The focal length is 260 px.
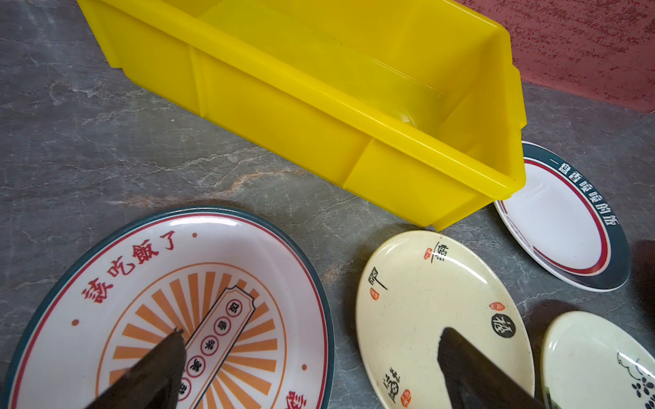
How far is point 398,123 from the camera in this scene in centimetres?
17.7

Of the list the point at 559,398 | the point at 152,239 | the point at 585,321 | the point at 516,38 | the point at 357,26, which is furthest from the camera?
the point at 516,38

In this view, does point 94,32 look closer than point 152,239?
No

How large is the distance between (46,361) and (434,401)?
24.9 cm

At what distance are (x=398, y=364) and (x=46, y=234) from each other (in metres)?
0.27

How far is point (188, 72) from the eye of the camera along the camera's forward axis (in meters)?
0.20

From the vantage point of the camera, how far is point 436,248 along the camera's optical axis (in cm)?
25.0

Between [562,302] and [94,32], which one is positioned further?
[562,302]

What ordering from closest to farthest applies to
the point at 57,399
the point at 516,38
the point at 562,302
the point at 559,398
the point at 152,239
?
1. the point at 57,399
2. the point at 152,239
3. the point at 559,398
4. the point at 562,302
5. the point at 516,38

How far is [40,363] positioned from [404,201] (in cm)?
26.6

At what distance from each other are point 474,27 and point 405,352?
334mm

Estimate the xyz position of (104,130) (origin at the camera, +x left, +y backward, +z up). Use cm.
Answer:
(20.0, -21.9, 6.2)

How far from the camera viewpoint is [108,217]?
19.0 cm

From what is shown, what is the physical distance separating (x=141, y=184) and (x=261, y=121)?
112 mm

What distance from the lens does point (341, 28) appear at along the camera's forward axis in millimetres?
348

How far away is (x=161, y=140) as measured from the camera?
0.23m

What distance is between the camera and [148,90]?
24.6cm

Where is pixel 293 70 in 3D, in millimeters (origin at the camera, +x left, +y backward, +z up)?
(23, -173, 85)

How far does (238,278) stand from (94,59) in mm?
264

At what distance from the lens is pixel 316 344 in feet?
0.60

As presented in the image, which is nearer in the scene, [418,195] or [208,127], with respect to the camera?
[418,195]

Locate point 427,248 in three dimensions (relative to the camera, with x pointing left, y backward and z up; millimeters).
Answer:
(-92, -248, -38)

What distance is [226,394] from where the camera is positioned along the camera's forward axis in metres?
0.16
